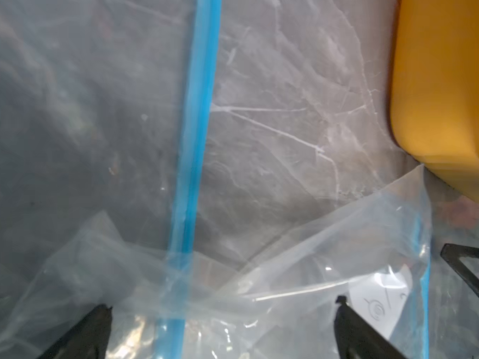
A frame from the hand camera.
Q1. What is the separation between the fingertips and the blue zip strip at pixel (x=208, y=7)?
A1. 14.2cm

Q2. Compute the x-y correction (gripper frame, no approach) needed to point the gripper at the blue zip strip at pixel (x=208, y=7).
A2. 1.0cm left, 11.0cm up

